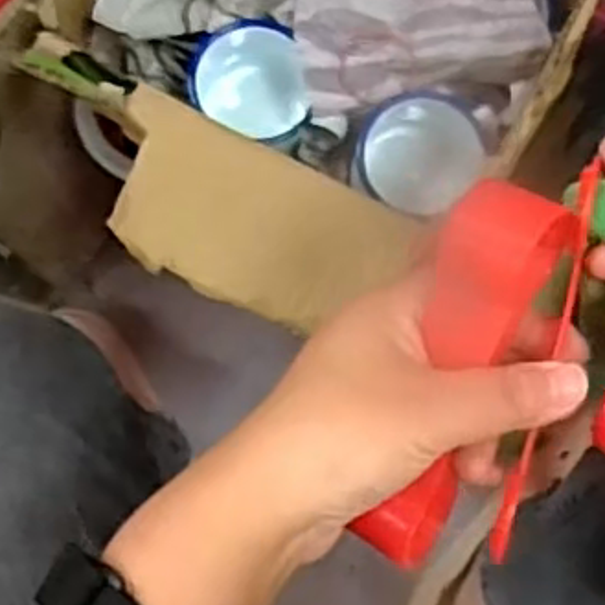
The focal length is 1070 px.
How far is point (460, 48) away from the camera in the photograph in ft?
1.994

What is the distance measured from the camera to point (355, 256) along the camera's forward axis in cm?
54.6

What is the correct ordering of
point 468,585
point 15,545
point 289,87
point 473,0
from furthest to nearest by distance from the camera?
point 468,585 > point 289,87 > point 473,0 > point 15,545

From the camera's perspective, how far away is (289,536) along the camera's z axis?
34.5 cm

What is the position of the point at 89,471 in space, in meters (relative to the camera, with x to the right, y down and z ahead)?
(-0.091, 0.072, 0.469)

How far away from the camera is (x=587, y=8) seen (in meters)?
0.560

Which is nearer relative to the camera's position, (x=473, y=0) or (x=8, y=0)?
(x=473, y=0)

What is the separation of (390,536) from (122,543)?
0.095 metres

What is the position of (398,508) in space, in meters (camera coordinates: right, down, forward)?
(0.034, 0.073, 0.384)

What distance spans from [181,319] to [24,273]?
148 mm

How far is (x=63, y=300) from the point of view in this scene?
957 mm

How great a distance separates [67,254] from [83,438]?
491 mm

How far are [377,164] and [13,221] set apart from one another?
0.299m

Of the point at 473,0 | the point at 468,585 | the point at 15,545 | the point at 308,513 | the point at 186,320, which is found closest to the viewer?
the point at 308,513

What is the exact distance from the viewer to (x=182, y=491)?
13.74 inches

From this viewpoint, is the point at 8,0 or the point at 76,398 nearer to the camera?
the point at 76,398

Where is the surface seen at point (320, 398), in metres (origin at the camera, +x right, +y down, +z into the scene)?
(0.006, 0.031, 0.356)

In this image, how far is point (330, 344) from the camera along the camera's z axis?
0.366 meters

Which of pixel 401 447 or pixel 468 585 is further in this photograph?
pixel 468 585

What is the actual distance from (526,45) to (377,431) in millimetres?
326

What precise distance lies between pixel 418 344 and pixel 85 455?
0.578ft

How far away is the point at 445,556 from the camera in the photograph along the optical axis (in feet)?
2.842

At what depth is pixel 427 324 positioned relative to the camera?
0.370 metres
